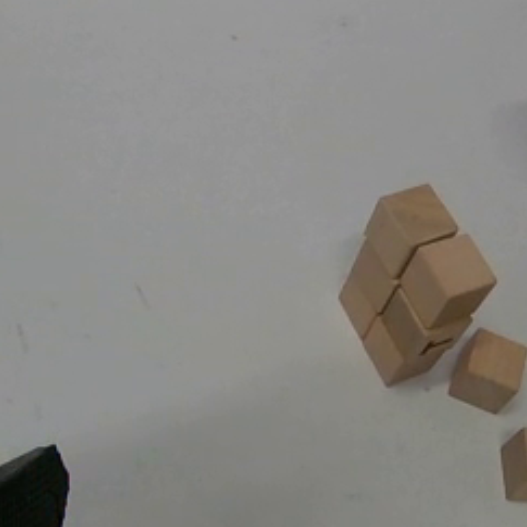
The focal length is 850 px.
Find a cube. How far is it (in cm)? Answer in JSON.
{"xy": [450, 278], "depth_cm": 39.5}
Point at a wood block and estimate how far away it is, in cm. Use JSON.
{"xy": [486, 380], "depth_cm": 44.7}
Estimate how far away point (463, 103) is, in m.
0.579
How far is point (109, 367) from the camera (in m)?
0.427
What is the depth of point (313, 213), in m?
0.504
